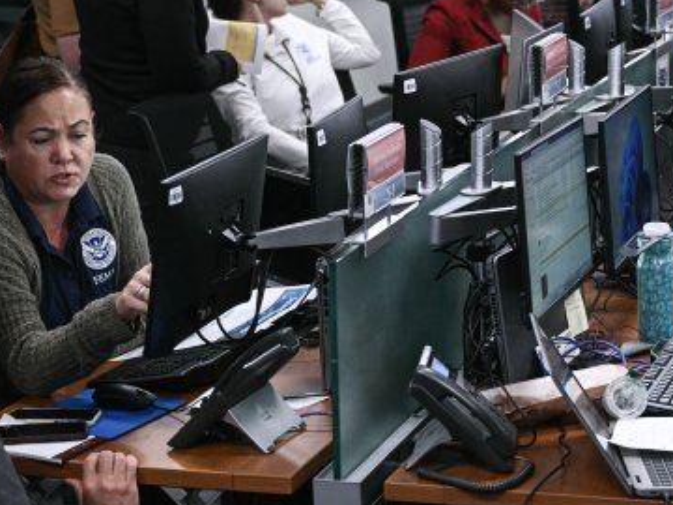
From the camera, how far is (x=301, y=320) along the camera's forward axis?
134 inches

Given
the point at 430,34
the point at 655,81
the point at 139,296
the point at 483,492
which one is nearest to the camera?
the point at 483,492

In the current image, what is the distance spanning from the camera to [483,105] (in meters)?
3.97

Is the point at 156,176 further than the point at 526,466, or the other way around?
the point at 156,176

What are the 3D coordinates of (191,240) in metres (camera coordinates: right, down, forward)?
(-0.23, -0.02, 2.88)

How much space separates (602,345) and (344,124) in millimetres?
682

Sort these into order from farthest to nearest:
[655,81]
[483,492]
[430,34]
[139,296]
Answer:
[430,34]
[655,81]
[139,296]
[483,492]

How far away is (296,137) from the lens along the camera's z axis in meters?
4.96

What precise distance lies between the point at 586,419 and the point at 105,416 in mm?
807

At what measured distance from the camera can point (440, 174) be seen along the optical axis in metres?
2.92

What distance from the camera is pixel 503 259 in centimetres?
291

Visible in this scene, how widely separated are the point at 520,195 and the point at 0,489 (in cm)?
95

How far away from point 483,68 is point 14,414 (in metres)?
1.47

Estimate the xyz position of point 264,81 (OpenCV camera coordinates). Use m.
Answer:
(-0.20, -0.47, 4.97)

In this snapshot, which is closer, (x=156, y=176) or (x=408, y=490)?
(x=408, y=490)

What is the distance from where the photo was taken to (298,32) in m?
5.11

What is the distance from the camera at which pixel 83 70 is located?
4880 millimetres

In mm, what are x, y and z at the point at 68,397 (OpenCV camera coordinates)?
(-455, 247, 3074)

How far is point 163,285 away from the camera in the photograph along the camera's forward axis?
286 centimetres

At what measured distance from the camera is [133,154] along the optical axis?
15.5ft

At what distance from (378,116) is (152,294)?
19.6 feet

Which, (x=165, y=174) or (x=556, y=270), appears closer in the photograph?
(x=556, y=270)

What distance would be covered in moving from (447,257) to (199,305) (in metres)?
0.42
